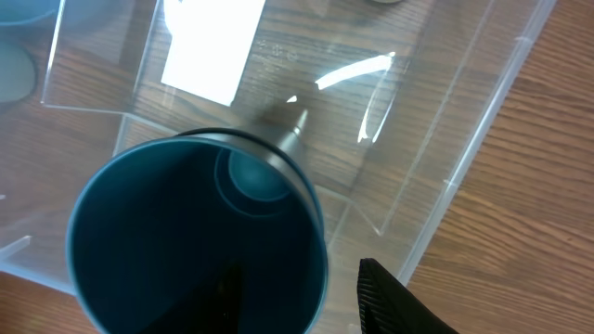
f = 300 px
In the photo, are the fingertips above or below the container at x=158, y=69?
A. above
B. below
B
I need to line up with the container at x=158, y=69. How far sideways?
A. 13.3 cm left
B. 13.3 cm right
A
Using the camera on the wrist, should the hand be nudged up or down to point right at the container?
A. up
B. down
A
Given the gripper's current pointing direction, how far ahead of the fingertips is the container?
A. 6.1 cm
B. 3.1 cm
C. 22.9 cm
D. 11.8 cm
C
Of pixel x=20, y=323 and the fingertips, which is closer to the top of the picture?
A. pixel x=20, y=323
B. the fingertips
B
